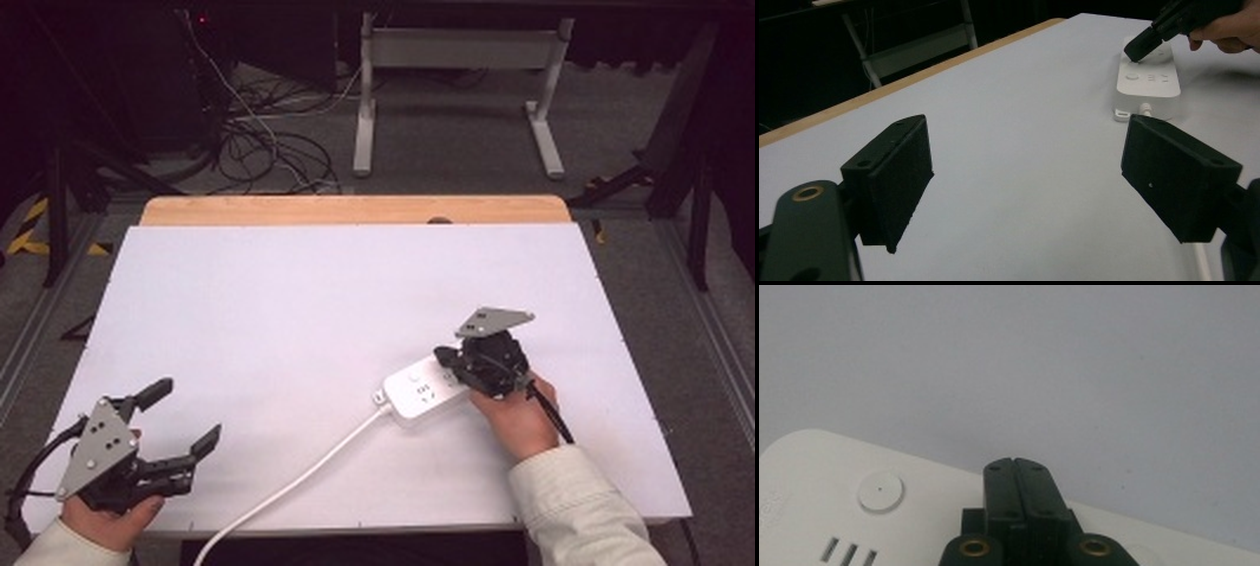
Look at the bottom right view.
Prompt: gripper aperture needed for the round button at x=881, y=492?
A) 1.4 cm
B) 2.5 cm
Response: A

